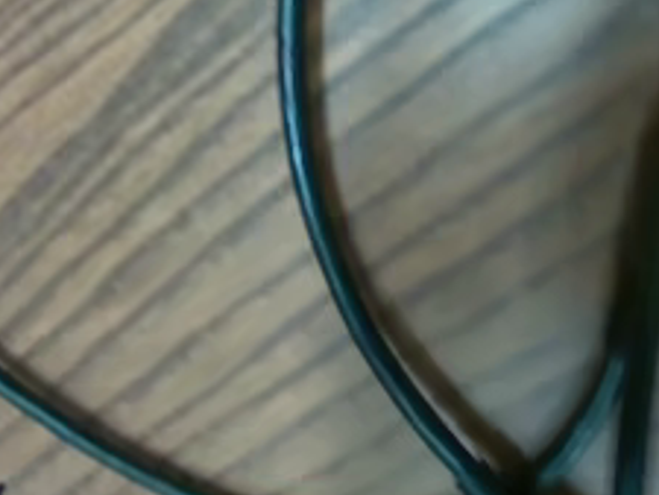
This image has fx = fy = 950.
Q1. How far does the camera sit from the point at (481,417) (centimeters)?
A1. about 17.5 cm

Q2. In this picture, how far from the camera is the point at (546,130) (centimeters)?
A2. about 15.5 cm

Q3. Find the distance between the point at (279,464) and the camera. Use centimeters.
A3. about 19.5 cm

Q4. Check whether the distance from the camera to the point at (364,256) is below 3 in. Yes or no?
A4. no

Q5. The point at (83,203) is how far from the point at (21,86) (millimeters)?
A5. about 26 mm

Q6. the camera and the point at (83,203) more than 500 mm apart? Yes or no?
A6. no

